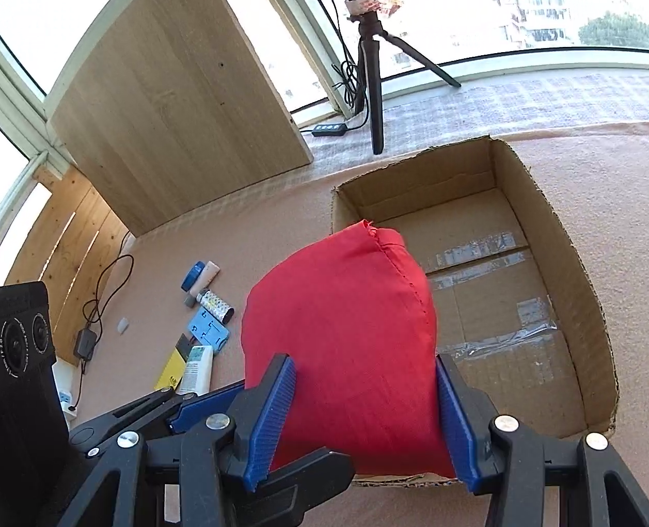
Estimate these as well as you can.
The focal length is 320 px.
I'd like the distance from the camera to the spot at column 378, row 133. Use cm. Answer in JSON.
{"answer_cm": 40.5}

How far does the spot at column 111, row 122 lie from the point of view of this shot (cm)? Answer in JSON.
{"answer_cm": 48.7}

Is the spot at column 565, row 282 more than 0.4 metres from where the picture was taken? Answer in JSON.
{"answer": false}

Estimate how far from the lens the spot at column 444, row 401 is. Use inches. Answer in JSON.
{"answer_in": 3.6}

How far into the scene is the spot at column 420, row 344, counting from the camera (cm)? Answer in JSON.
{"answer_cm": 10.8}

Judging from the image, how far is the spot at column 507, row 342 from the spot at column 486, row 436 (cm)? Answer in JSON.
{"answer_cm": 17.2}

